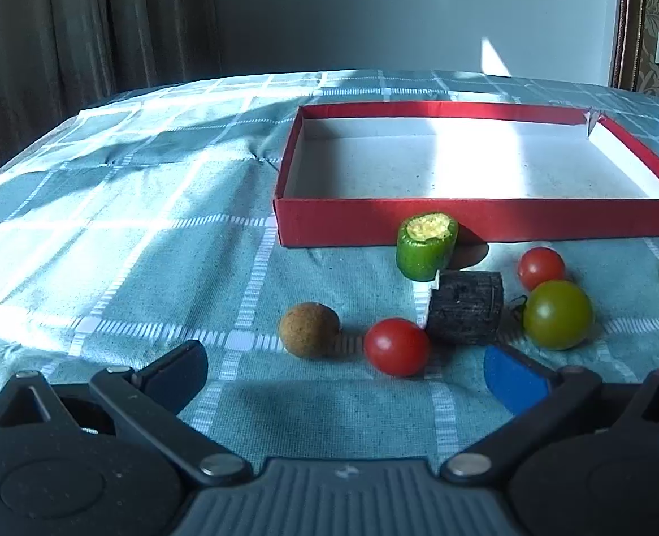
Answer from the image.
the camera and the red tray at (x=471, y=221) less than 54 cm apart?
yes
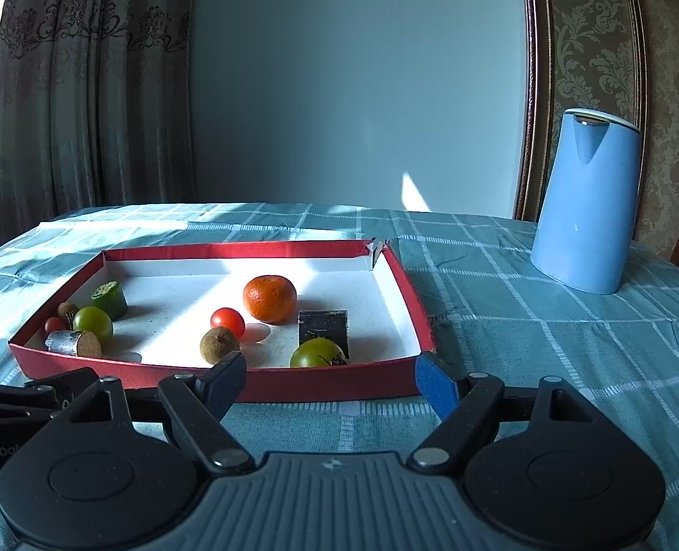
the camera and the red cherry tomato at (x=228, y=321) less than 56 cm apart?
yes
